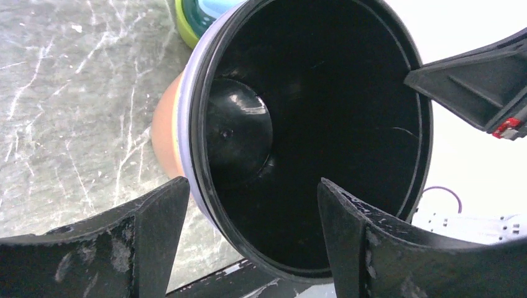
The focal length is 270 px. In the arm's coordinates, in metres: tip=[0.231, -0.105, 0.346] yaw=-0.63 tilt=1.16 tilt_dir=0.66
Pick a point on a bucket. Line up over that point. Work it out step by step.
Bucket: pixel (289, 110)
Going straight down, the gripper lands at: (146, 192)
Error right in the picture ≈ 0.139 m
Error up in the picture ≈ 0.111 m
Picture right, in the arm's axes = (cos(yaw), sin(yaw)) = (cos(-0.63), sin(-0.63)) = (0.808, -0.589)
Picture up, in the arm's axes = (-sin(yaw), cos(yaw)) = (0.589, 0.808)
Move = error right × picture right + error up × picture up = 0.139 × (0.808, -0.589) + 0.111 × (0.589, 0.808) = (0.178, 0.008) m
Target = tip + move = (0.231, -0.105) + (0.178, 0.008) = (0.409, -0.097) m
Length of the move = √(0.178² + 0.008²) = 0.178 m
Lined up before the move (within 0.02 m)? 0.178 ≥ 0.02, so no
